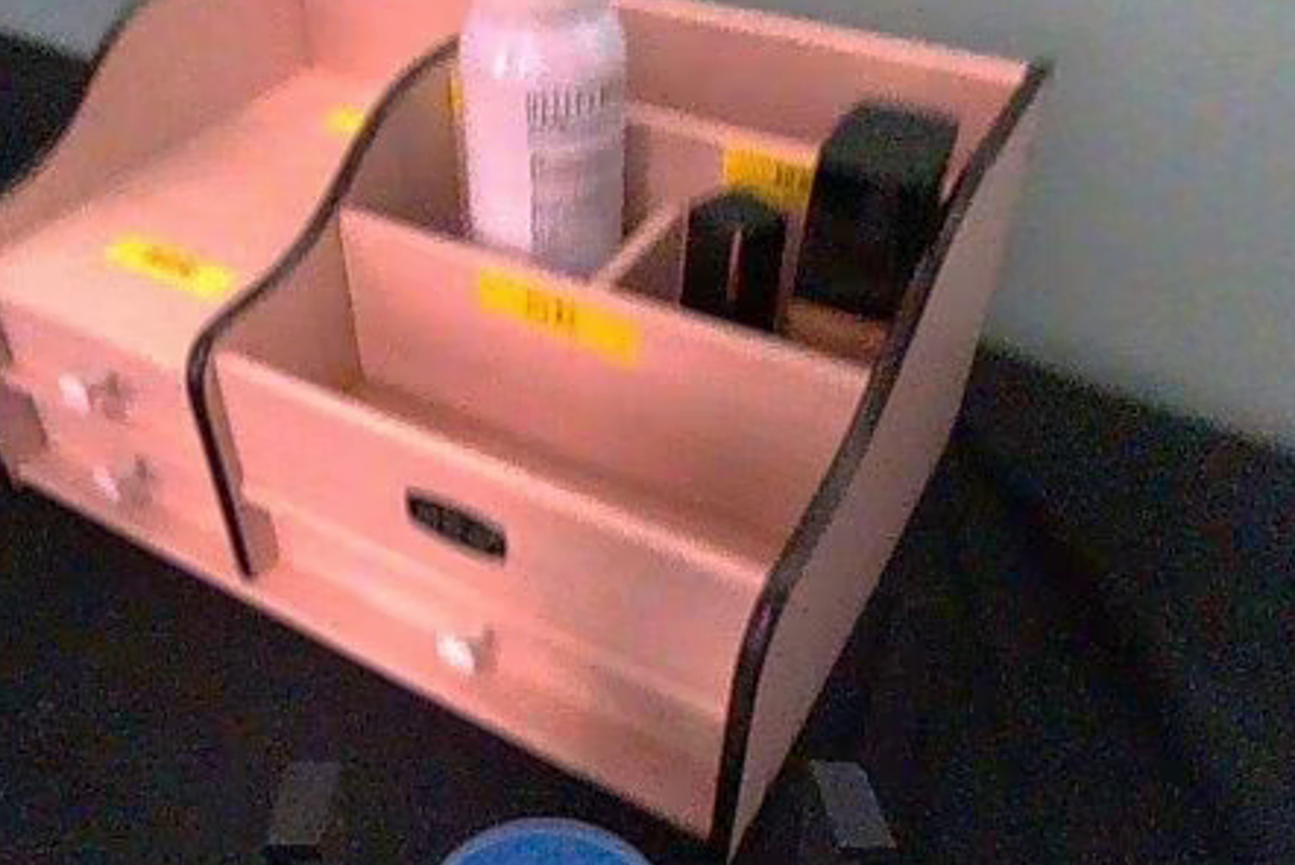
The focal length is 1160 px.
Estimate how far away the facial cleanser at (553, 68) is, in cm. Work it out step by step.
Actual span ≈ 4.2 cm
Edges: (461, 68), (625, 68)
Span in the image = 625 − 461 = 164 px
Distance from the camera = focal length × actual span / span in the image = 1160 × 4.2 / 164 = 29.7 cm
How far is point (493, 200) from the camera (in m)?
0.317
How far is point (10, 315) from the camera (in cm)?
35.8
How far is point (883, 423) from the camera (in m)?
0.266
